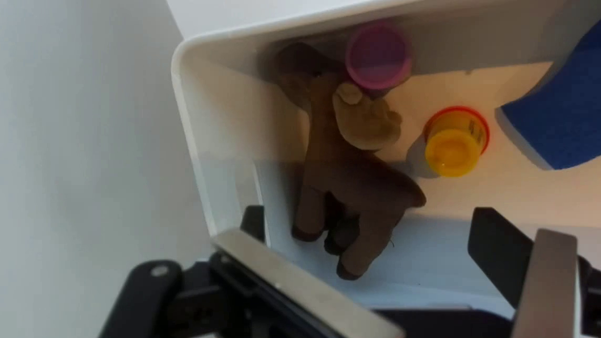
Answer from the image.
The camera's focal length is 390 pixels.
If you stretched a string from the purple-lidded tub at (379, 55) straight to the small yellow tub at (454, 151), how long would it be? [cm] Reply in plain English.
Best guess: 9.0 cm.
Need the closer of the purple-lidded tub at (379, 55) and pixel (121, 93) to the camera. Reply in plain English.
The purple-lidded tub at (379, 55) is nearer.
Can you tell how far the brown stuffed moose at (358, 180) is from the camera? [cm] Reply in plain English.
I'd estimate 33.5 cm.
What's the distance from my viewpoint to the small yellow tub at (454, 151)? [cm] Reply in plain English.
It's 28.6 cm away.
